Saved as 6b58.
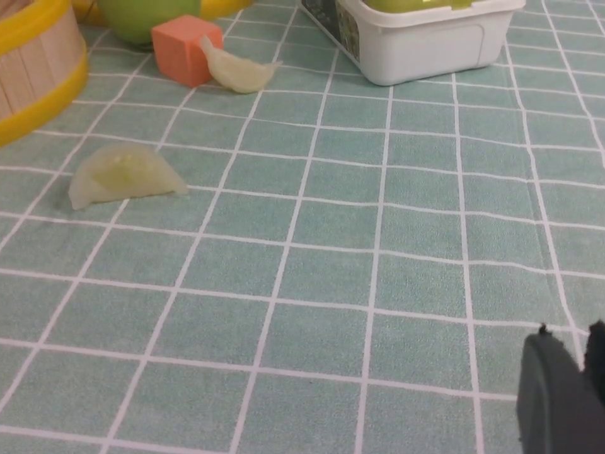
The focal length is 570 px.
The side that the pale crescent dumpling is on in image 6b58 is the left.
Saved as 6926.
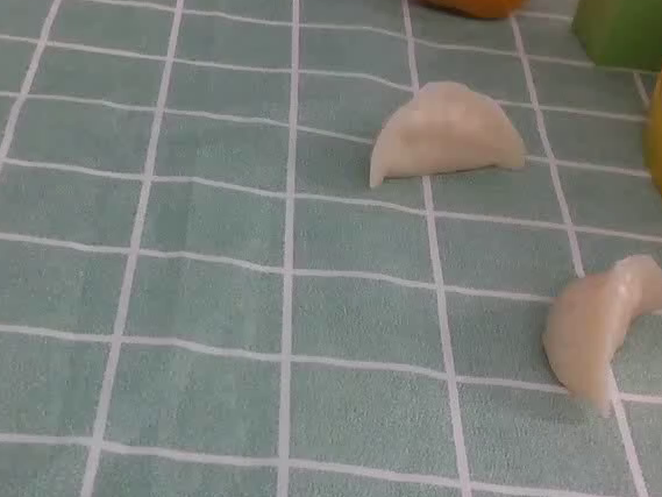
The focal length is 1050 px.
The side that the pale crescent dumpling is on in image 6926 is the right.
